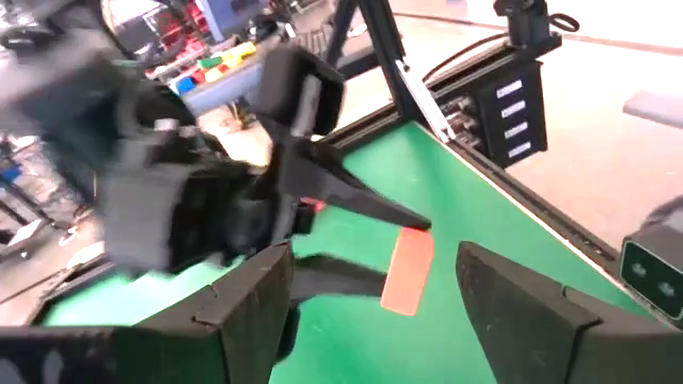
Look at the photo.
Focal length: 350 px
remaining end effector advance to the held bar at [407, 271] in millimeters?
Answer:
43 mm.
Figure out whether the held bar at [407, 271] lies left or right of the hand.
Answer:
Right.
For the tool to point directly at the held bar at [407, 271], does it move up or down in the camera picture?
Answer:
Down.
